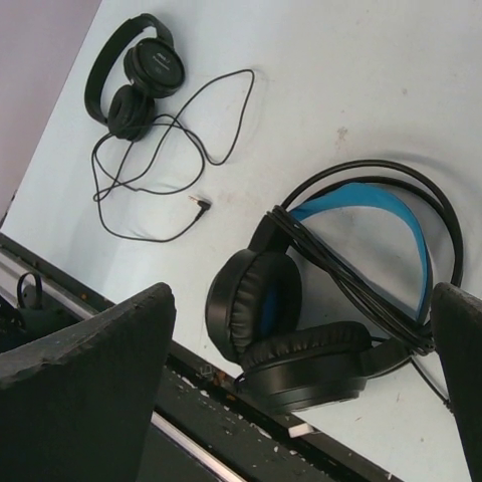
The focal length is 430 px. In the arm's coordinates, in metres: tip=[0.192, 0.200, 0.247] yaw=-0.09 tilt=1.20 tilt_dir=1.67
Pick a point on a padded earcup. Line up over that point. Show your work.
Padded earcup: pixel (341, 336)
Going straight down, the gripper lands at: (436, 332)
Gap right in the picture: about -0.053 m
Gap up in the picture: about -0.005 m
Picture right, in the arm's axes = (cos(yaw), sin(yaw)) = (cos(-0.09), sin(-0.09)) = (0.996, -0.090)
Picture up, in the arm's axes = (-sin(yaw), cos(yaw)) = (0.090, 0.996)
Move = gap right * picture right + gap up * picture up = -0.053 * (0.996, -0.090) + (-0.005) * (0.090, 0.996) = (-0.053, 0.000) m
Target = tip + move = (0.192, 0.200) + (-0.053, 0.000) = (0.139, 0.200) m
Distance to move = sqrt((-0.053)^2 + 0.000^2) = 0.053 m
Lined up before the move (within 0.02 m)? 0.053 >= 0.02, so no
